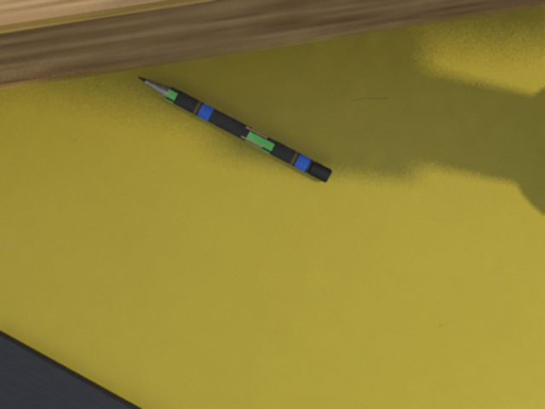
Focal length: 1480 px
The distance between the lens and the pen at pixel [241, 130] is 865mm.
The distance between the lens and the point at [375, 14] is 861mm.
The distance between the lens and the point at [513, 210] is 871mm.
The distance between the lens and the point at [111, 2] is 701mm.
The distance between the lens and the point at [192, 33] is 860mm.
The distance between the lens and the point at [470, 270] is 869mm.
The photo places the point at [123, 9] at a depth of 708mm.
